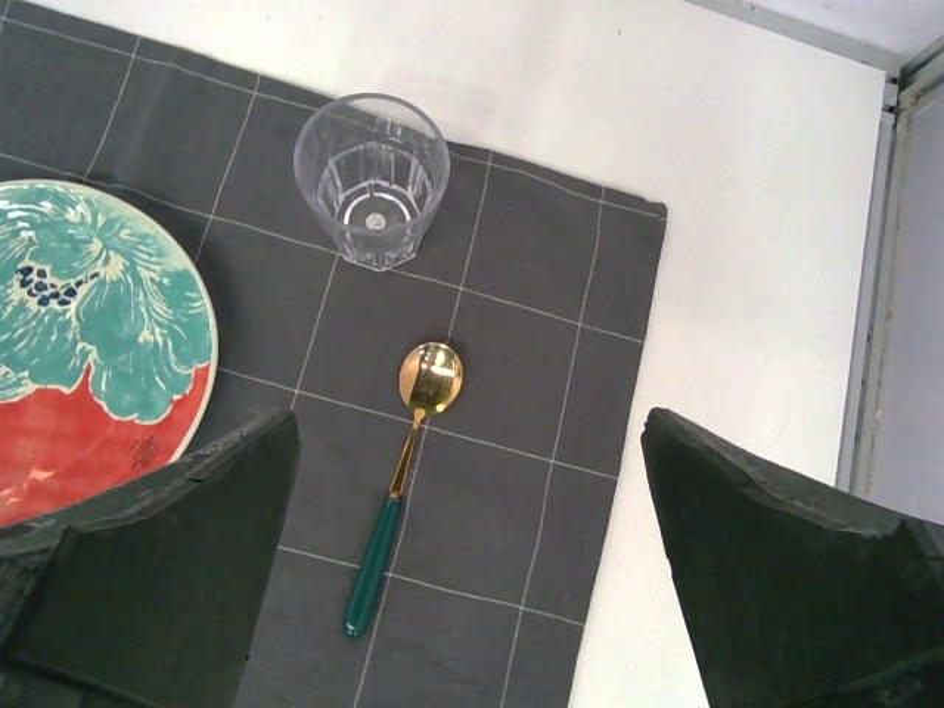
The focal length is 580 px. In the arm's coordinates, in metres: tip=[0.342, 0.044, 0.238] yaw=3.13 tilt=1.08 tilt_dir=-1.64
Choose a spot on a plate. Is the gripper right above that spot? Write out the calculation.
Plate: pixel (109, 345)
Spot straight below the gripper: (431, 443)
Error right in the picture ≈ -0.200 m
Error up in the picture ≈ 0.057 m
Picture right, in the arm's axes = (cos(yaw), sin(yaw)) = (cos(3.13), sin(3.13)) = (-1.000, 0.012)
Picture up, in the arm's axes = (-sin(yaw), cos(yaw)) = (-0.012, -1.000)
Move = error right × picture right + error up × picture up = -0.200 × (-1.000, 0.012) + 0.057 × (-0.012, -1.000) = (0.199, -0.059) m
New position = tip + move = (0.342, 0.044) + (0.199, -0.059) = (0.541, -0.015) m
Distance to move = √(0.199² + (-0.059)²) = 0.208 m
Lined up (within 0.02 m)? 0.208 ≥ 0.02, so no
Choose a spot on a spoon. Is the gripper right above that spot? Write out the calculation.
Spoon: pixel (431, 372)
Spot straight below the gripper: (431, 443)
Error right in the picture ≈ -0.002 m
Error up in the picture ≈ 0.044 m
Picture right, in the arm's axes = (cos(yaw), sin(yaw)) = (cos(3.13), sin(3.13)) = (-1.000, 0.012)
Picture up, in the arm's axes = (-sin(yaw), cos(yaw)) = (-0.012, -1.000)
Move = error right × picture right + error up × picture up = -0.002 × (-1.000, 0.012) + 0.044 × (-0.012, -1.000) = (0.001, -0.044) m
New position = tip + move = (0.342, 0.044) + (0.001, -0.044) = (0.343, 0.000) m
Distance to move = √(0.001² + (-0.044)²) = 0.044 m
Lined up (within 0.02 m)? 0.044 ≥ 0.02, so no
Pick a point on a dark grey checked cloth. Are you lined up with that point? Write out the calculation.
Dark grey checked cloth: pixel (536, 264)
Spot straight below the gripper: (431, 443)
Error right in the picture ≈ 0.072 m
Error up in the picture ≈ 0.125 m
Picture right, in the arm's axes = (cos(yaw), sin(yaw)) = (cos(3.13), sin(3.13)) = (-1.000, 0.012)
Picture up, in the arm's axes = (-sin(yaw), cos(yaw)) = (-0.012, -1.000)
Move = error right × picture right + error up × picture up = 0.072 × (-1.000, 0.012) + 0.125 × (-0.012, -1.000) = (-0.073, -0.124) m
New position = tip + move = (0.342, 0.044) + (-0.073, -0.124) = (0.269, -0.080) m
Distance to move = √((-0.073)² + (-0.124)²) = 0.144 m
Lined up (within 0.02 m)? 0.144 ≥ 0.02, so no
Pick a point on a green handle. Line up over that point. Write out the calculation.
Green handle: pixel (362, 604)
Spot straight below the gripper: (431, 443)
Error right in the picture ≈ -0.041 m
Error up in the picture ≈ -0.097 m
Picture right, in the arm's axes = (cos(yaw), sin(yaw)) = (cos(3.13), sin(3.13)) = (-1.000, 0.012)
Picture up, in the arm's axes = (-sin(yaw), cos(yaw)) = (-0.012, -1.000)
Move = error right × picture right + error up × picture up = -0.041 × (-1.000, 0.012) + (-0.097) × (-0.012, -1.000) = (0.042, 0.097) m
New position = tip + move = (0.342, 0.044) + (0.042, 0.097) = (0.384, 0.141) m
Distance to move = √(0.042² + 0.097²) = 0.106 m
Lined up before the move (within 0.02 m)? 0.106 ≥ 0.02, so no
